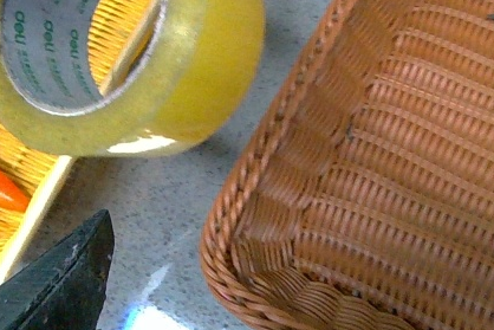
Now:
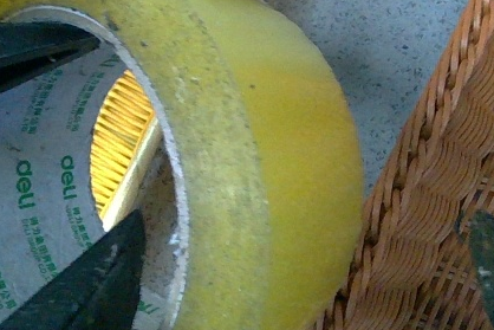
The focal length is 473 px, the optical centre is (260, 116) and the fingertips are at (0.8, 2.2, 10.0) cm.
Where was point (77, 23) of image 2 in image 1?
out of view
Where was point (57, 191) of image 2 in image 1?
[67, 49]
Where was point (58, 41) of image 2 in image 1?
out of view
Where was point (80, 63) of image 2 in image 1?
out of view
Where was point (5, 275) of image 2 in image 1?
[38, 78]
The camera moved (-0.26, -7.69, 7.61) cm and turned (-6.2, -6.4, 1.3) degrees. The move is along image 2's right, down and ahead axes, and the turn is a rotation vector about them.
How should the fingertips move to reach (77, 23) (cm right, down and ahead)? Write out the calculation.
Match in image 1: out of view, so can't triangulate
Depth by eye ~ 9.5 cm
Right of the camera = (x - centre x) * depth / focal length = (77 - 260) * 9.5 / 473 = -3.7 cm
Down from the camera = (y - centre y) * depth / focal length = (23 - 116) * 9.5 / 473 = -1.9 cm
Offset = (right, down, depth) - fingertips = (-3.7, -1.9, 9.5) - (0.8, 2.2, 10.0) = (-4.5, -4.1, -0.5) cm
Between the fingers? no
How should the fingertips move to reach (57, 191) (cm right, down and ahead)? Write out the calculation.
Match in image 1: (67, 49)
Lens distortion: small
Without the rotation = (67, 49) rotated by (6.2, 6.4, -1.3) degrees = (121, 3)
Shift in y = 3 - 191 = -188 px
Pixels from centre = 3 - 116 = -113 px
Depth = (focal length * move down - pixels from centre * move ahead) / shift = (473 * (-7.69) - (-113) * 7.61) / (-188) = (-3637.37 - (-859.93)) / (-188) = -2777.44 / (-188) = 14.8 cm
Right of the camera = (x - centre x) * depth / focal length = (57 - 260) * 14.8 / 473 = -6.4 cm
Down from the camera = (y - centre y) * depth / focal length = (191 - 116) * 14.8 / 473 = 2.3 cm
Offset = (right, down, depth) - fingertips = (-6.4, 2.3, 14.8) - (0.8, 2.2, 10.0) = (-7.2, 0.1, 4.8) cm
Between the fingers? no
